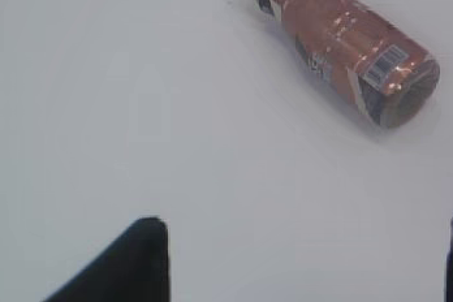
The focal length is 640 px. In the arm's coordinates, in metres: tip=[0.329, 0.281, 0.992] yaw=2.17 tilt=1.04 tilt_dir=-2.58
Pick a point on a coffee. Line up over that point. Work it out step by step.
Coffee: at (345, 47)
Spot straight below the gripper: below the picture
Offset right in the picture ≈ 0.038 m
Offset up in the picture ≈ 0.228 m
Picture right, in the arm's axes = (cos(yaw), sin(yaw)) = (cos(2.17), sin(2.17)) = (-0.564, 0.826)
Picture up, in the arm's axes = (-sin(yaw), cos(yaw)) = (-0.826, -0.564)
Move = offset right × picture right + offset up × picture up = 0.038 × (-0.564, 0.826) + 0.228 × (-0.826, -0.564) = (-0.210, -0.097) m
New position = tip + move = (0.329, 0.281) + (-0.210, -0.097) = (0.119, 0.184) m
Distance to move = √((-0.210)² + (-0.097)²) = 0.231 m
Lined up before the move (within 0.02 m)? 0.231 ≥ 0.02, so no
